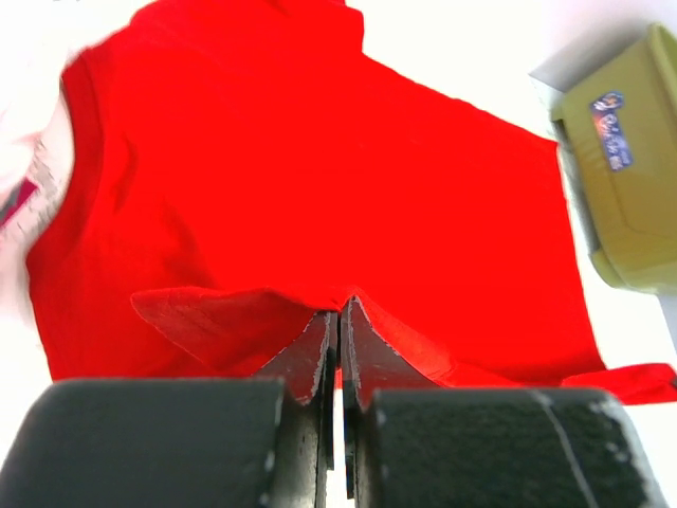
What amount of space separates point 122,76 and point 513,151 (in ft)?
1.632

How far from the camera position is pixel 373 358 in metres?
0.090

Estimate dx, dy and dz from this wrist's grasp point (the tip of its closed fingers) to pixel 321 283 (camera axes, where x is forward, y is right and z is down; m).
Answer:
(0.209, -0.018, 0.005)

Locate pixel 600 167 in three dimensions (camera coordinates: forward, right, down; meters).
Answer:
(0.605, 0.377, -0.129)

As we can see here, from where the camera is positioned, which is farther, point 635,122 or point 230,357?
point 635,122

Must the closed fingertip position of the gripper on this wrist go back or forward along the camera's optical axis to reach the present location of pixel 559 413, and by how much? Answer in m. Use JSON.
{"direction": "back", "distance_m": 0.117}

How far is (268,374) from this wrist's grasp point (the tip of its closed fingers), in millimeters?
69

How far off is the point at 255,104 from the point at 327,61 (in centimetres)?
11.5

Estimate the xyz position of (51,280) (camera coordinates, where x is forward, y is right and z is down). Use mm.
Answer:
(261, -186, 16)

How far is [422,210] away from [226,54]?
0.817 ft

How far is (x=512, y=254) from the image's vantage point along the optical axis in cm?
51.3

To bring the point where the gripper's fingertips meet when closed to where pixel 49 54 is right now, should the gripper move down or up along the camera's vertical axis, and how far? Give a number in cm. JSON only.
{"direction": "up", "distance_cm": 11.1}

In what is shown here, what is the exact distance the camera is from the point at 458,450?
0.030 metres

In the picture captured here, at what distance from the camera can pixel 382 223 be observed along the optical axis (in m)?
0.418

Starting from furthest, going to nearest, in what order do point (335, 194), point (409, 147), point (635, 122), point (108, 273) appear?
point (635, 122), point (409, 147), point (335, 194), point (108, 273)

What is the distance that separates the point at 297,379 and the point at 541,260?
0.533 m

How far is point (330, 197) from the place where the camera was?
15.48 inches

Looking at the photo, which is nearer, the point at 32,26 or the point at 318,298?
the point at 318,298

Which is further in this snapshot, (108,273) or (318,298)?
(108,273)

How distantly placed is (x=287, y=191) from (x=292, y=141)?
0.054m

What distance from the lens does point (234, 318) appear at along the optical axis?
0.529ft

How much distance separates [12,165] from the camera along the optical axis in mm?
167

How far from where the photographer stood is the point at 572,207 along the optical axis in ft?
2.076

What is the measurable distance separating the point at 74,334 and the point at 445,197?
1.255 feet

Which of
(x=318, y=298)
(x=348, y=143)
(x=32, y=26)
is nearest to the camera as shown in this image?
(x=318, y=298)

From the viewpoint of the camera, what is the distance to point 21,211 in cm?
26.7

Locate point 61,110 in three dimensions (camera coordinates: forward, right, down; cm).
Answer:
(29.9, -20.6, -10.6)
